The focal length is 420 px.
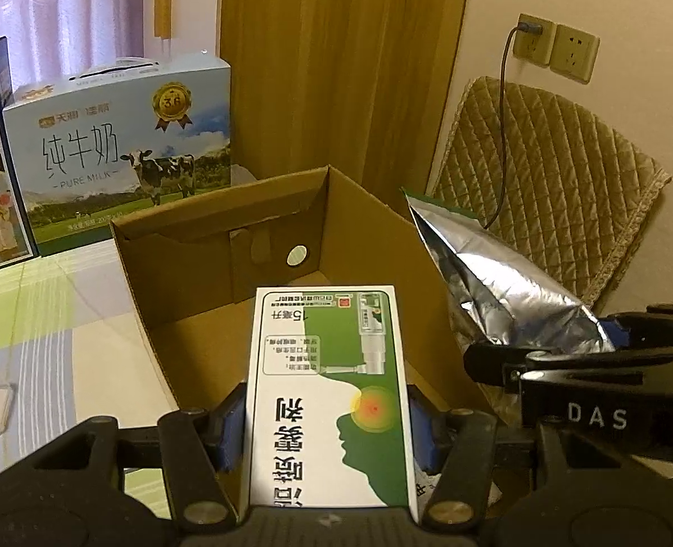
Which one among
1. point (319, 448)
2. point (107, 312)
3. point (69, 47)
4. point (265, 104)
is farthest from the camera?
point (69, 47)

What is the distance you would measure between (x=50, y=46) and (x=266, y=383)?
4.529 feet

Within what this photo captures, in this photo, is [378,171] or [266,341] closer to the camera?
[266,341]

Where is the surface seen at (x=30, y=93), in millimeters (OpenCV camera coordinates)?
(-350, -212, 356)

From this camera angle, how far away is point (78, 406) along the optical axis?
30.1cm

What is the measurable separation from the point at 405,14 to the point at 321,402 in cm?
75.7

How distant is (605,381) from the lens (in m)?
0.101

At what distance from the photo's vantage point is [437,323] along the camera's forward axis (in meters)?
0.337

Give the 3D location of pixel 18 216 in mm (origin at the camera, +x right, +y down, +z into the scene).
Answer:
(-381, -74, 395)

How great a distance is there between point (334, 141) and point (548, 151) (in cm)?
38.6

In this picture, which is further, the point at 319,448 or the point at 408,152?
the point at 408,152

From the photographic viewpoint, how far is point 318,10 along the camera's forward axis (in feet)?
1.902

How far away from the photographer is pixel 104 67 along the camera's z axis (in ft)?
1.404

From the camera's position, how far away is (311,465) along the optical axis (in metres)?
0.116

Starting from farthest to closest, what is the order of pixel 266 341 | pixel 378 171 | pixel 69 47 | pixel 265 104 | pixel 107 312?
pixel 69 47, pixel 378 171, pixel 265 104, pixel 107 312, pixel 266 341

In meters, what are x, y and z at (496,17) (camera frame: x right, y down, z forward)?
(0.311, -0.503, 0.667)

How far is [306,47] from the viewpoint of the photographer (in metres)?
0.612

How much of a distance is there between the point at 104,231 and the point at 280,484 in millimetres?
468

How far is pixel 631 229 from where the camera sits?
0.513 metres

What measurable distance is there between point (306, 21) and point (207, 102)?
0.261 metres

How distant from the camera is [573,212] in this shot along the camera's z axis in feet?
1.969

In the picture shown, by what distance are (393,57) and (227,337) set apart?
1.992ft

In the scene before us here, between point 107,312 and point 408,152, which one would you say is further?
point 408,152
